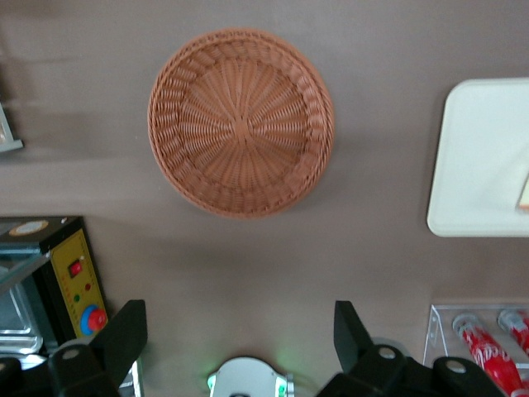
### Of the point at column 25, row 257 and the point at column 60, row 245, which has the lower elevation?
It's the point at column 60, row 245.

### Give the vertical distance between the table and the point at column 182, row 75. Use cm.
It's 3.0 cm up.

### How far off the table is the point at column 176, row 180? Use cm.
Its height is 5.2 cm.

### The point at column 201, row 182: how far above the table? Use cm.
It's 1.9 cm up.

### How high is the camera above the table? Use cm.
The camera is at 55.3 cm.

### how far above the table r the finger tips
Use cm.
The drop is 42.1 cm.

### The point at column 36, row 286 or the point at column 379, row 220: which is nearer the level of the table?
The point at column 379, row 220 is lower.

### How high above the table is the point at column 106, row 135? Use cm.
It's 0.0 cm up.

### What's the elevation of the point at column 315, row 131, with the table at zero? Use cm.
It's 2.5 cm up.

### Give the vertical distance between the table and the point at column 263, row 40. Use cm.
It's 5.0 cm up.

